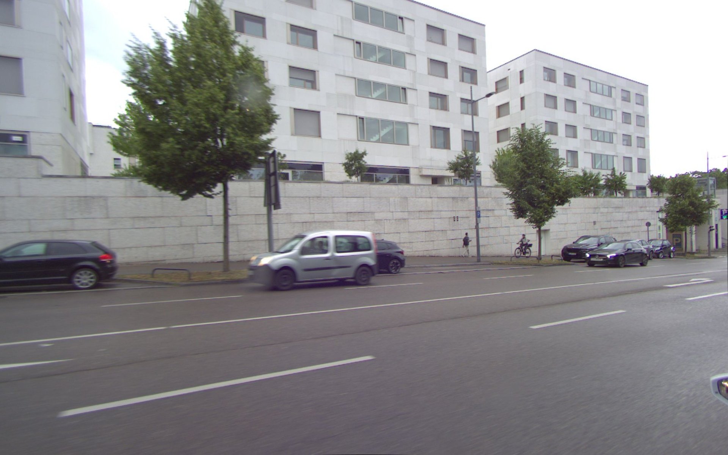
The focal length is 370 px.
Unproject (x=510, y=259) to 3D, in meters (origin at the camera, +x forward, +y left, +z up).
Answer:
(22.50, -8.68, -1.71)

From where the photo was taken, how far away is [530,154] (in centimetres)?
2256

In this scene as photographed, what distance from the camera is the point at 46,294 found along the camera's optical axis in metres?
9.85

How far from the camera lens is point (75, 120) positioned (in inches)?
1009

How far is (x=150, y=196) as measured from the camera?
1816cm

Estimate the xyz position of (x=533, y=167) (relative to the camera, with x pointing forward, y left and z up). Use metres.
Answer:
(22.90, -10.22, 3.67)

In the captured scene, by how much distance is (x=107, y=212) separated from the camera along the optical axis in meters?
17.3

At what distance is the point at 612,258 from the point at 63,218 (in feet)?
90.9

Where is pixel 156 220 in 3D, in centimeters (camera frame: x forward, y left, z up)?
(1829, 1033, 48)

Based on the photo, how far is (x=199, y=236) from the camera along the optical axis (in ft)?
63.2

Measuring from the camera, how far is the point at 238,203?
20310mm

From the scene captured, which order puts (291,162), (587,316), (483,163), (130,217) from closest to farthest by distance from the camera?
(587,316) → (130,217) → (291,162) → (483,163)

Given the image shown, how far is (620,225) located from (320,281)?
134ft

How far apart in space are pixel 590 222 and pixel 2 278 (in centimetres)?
4309

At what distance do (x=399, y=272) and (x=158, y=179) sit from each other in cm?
989

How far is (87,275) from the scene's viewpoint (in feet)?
36.2

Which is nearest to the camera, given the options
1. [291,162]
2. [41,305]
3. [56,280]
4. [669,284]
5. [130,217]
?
[41,305]

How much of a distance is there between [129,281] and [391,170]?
22.7 metres

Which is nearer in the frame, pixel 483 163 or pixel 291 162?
pixel 291 162

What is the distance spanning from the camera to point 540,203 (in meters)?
21.6

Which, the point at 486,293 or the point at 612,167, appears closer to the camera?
the point at 486,293

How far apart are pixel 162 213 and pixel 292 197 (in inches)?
266

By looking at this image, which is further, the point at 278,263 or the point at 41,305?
the point at 278,263
